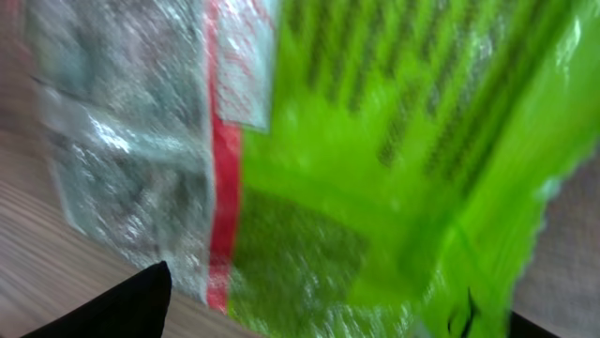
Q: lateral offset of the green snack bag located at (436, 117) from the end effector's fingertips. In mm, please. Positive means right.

36

